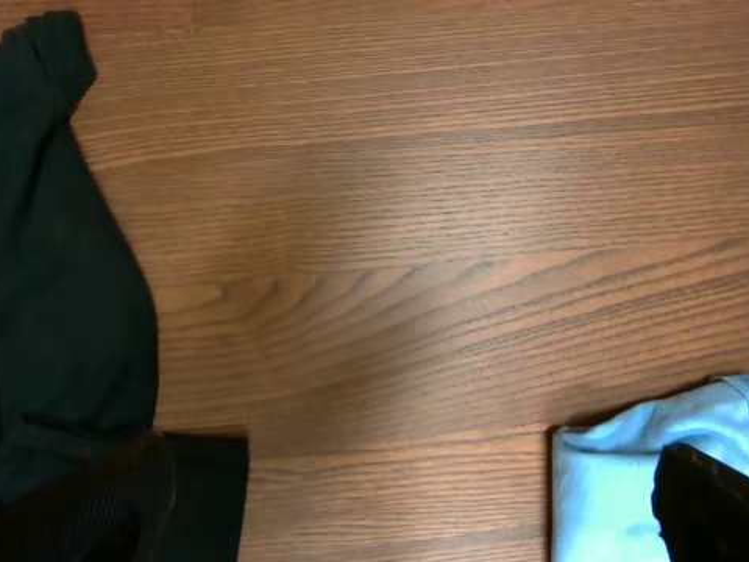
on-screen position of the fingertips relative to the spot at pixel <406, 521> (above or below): Above.
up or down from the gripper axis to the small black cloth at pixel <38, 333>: Down.
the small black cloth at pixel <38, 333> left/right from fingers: 246 mm left.
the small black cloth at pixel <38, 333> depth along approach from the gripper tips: 207 mm.
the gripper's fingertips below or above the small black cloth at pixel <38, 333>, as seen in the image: Below.
